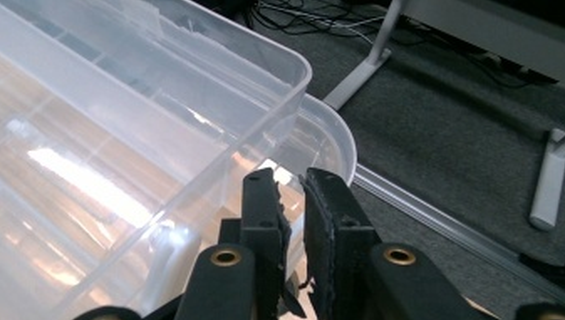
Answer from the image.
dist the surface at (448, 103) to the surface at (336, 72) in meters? 0.47
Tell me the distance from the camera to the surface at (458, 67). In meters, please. 1.68
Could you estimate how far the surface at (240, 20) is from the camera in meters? 1.60
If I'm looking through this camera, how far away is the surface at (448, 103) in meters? 1.52
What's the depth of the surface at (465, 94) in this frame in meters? 1.57
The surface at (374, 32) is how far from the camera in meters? 1.73
